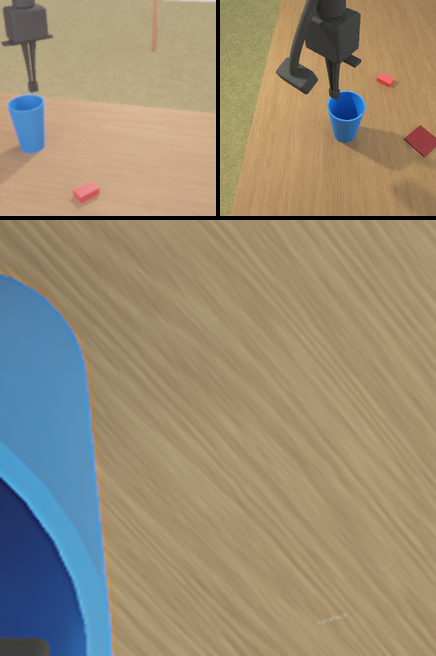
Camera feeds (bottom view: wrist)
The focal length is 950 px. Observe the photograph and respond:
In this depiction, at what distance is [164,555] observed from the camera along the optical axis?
0.229m

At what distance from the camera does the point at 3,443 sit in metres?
0.102

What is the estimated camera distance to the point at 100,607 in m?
0.110

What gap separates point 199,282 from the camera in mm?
206

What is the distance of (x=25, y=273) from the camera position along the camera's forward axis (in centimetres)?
20.3

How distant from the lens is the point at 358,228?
0.203m

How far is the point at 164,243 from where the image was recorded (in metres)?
0.202
